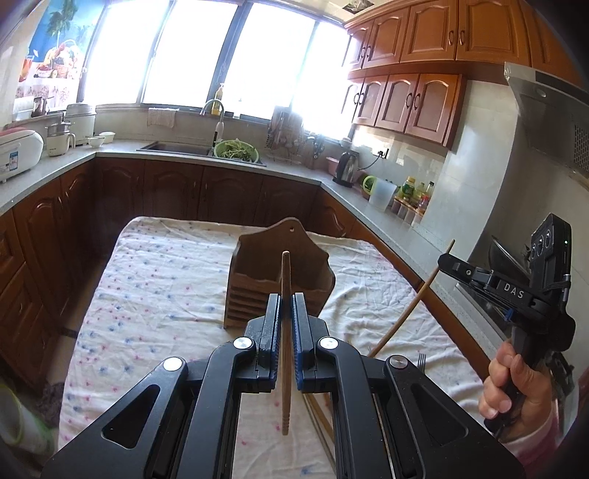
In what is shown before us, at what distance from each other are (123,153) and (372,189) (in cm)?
142.3

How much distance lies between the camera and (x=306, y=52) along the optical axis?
1.500 metres

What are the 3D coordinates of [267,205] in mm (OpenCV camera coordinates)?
(-96, -222, 1393)

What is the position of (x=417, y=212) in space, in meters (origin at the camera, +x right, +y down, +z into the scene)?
(0.708, -0.153, 1.045)

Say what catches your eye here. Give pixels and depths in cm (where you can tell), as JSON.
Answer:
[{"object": "kettle", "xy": [346, 170], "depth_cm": 144.6}, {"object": "grey counter", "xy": [121, 150], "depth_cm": 101.9}, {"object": "stove hood", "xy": [548, 114]}, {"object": "white dotted cloth", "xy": [162, 280], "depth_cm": 39.3}, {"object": "wooden utensil holder", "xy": [253, 291], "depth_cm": 31.3}, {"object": "wooden chopstick", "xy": [286, 272], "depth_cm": 13.5}]

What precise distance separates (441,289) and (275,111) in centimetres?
155.5

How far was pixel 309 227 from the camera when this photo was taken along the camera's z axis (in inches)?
58.82

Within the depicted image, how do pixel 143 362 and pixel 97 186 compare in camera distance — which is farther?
pixel 97 186

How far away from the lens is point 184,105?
1514 millimetres

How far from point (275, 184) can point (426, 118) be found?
0.962 meters

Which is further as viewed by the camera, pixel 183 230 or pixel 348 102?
pixel 348 102

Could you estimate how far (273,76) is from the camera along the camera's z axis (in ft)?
5.198

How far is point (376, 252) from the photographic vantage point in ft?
2.460

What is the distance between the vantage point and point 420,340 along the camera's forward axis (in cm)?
42.0

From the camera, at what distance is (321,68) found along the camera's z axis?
5.294 feet

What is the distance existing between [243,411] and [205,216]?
4.044ft

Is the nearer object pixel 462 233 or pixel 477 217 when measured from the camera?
pixel 477 217

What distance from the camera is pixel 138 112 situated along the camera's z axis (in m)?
1.295
